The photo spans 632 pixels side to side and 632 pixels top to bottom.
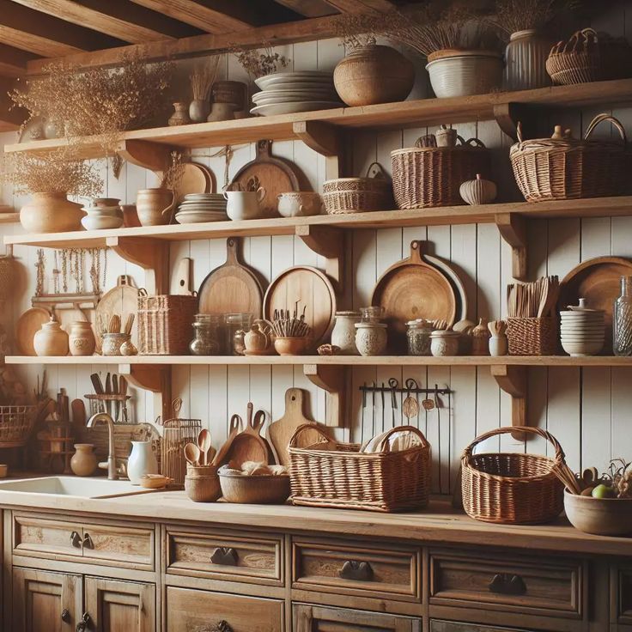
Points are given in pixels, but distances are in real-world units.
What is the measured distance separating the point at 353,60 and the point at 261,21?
0.65 meters

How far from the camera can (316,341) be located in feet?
12.5

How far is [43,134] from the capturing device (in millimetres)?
4258

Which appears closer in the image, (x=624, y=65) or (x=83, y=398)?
(x=624, y=65)

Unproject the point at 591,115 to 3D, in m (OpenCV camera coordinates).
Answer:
(0.95, -0.69, 3.36)

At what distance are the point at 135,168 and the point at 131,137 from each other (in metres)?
0.37

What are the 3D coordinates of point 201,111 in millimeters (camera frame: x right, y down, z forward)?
(-457, -817, 3895)

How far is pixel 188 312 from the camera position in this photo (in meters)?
3.98

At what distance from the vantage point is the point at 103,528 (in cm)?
353

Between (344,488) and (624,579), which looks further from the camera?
(344,488)

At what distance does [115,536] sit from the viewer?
3506 mm

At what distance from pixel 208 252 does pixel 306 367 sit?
812mm

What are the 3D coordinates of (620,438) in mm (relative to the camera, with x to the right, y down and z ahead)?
(1020, 410, 3273)

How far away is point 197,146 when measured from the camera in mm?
4098

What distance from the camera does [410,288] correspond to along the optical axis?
364 cm

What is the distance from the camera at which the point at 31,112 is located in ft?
14.1

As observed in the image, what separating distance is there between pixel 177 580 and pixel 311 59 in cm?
203

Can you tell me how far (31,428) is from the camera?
4391 mm

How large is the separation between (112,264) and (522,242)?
188 cm

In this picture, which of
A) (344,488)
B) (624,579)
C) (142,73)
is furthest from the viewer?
(142,73)

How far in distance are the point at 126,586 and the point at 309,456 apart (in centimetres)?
82

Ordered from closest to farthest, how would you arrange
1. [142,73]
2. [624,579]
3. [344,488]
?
1. [624,579]
2. [344,488]
3. [142,73]

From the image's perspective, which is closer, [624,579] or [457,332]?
[624,579]
